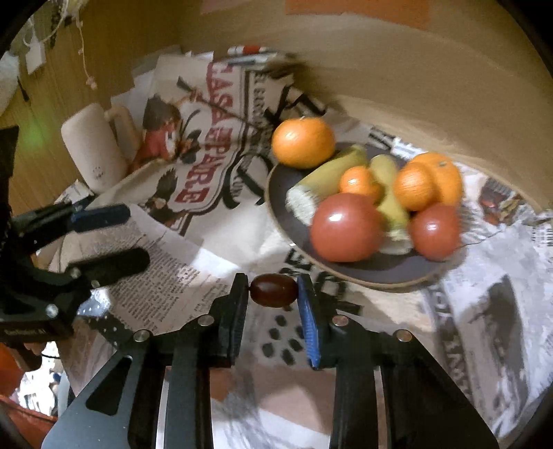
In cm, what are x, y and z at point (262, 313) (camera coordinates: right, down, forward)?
(-0.6, 5.9, 14.1)

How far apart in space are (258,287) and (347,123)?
25.9cm

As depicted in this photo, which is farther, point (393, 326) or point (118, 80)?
point (118, 80)

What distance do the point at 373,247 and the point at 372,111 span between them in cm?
23.8

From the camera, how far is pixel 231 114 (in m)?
0.246

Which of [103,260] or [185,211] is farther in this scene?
[185,211]

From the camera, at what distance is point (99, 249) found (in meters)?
0.170

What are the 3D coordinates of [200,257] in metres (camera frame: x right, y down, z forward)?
(-0.060, 0.025, 0.174)

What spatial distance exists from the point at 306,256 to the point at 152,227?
15.7 centimetres

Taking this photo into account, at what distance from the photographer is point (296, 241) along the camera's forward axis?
5.94 inches

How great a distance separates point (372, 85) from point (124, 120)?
1.221 ft

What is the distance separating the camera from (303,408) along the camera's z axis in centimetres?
9.2

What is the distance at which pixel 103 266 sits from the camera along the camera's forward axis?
0.088m

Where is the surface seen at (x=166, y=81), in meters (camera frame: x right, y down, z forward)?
(-0.149, -0.210, 0.222)

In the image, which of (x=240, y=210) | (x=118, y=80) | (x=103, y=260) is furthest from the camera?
(x=118, y=80)

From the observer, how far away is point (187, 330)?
0.228 feet

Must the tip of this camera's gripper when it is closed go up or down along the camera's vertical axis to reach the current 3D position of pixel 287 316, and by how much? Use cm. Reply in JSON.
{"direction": "down", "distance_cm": 2.4}

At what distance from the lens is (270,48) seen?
246 millimetres

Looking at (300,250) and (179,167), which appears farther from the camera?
(179,167)

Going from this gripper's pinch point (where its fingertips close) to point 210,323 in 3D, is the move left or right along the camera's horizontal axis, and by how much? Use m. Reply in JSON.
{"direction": "left", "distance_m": 0.025}

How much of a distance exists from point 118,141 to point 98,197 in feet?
0.377

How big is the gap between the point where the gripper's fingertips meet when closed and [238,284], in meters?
0.031

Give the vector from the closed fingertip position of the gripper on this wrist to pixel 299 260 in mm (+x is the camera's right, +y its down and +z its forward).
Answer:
(21, -12, 37)

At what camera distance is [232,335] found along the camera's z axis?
71mm

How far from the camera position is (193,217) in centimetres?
20.3

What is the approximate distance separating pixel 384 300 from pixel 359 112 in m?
0.264

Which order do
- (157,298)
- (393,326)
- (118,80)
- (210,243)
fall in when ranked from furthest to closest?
(118,80)
(210,243)
(157,298)
(393,326)
